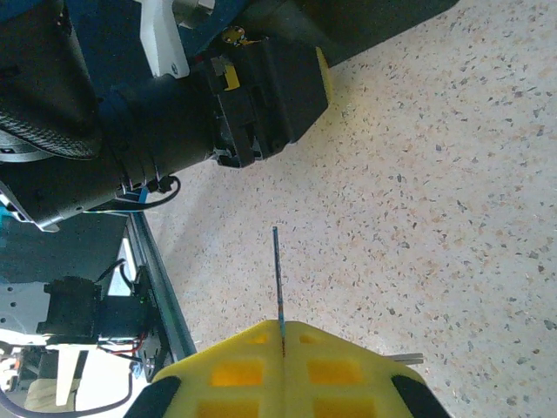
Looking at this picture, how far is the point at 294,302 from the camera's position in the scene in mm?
252

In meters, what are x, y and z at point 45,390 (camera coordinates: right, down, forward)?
(-1.910, 1.453, 2.751)

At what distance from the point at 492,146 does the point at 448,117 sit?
30mm

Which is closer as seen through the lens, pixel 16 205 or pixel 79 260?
pixel 16 205

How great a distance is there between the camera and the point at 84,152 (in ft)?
0.509

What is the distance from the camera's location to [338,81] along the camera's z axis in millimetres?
253

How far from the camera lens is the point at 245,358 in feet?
0.235

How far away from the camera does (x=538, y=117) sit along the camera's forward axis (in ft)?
0.469

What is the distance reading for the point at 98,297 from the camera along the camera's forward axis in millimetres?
466

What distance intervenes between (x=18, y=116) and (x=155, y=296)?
426mm

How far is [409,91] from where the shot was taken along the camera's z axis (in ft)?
0.654

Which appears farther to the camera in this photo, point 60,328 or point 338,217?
point 60,328

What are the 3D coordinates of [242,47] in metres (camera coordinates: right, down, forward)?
(-0.020, -0.090, 0.185)

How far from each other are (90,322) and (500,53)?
0.499 meters

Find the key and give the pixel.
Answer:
[277,270]

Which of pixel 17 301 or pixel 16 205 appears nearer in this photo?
pixel 16 205

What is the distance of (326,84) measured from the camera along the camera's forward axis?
0.216 m

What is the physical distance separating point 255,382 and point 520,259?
0.127 metres
